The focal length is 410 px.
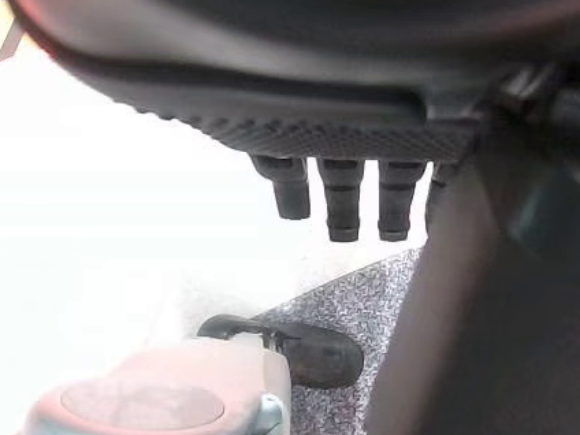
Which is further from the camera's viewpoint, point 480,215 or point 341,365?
point 341,365

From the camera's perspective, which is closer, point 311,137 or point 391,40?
point 391,40

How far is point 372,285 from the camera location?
55.2cm

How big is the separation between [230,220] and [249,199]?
3.9cm

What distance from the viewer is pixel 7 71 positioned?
0.641 m

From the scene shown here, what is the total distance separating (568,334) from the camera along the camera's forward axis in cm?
5.5

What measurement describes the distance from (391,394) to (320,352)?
436 millimetres

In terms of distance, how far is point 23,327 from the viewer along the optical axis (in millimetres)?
549

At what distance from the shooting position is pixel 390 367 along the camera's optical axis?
84 millimetres

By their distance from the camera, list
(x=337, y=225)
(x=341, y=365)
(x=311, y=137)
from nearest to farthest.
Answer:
(x=311, y=137)
(x=337, y=225)
(x=341, y=365)

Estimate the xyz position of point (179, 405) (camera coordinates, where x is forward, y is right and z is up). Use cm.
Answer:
(20.4, -5.2, -9.1)

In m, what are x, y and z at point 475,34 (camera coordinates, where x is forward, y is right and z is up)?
(0.051, 0.023, 0.023)

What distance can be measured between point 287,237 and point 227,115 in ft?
1.640

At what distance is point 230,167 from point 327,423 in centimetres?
35.9

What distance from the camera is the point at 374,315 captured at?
541mm

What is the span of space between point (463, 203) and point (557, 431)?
4.2 centimetres

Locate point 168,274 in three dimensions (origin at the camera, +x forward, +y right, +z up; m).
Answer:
(0.561, -0.150, -0.075)

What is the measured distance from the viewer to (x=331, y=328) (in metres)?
0.538

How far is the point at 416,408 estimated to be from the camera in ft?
0.239

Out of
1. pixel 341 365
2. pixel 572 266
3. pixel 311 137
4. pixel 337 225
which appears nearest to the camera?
pixel 572 266

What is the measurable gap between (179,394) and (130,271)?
0.376 m

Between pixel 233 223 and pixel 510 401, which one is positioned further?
pixel 233 223

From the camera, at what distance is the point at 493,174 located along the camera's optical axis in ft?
0.192
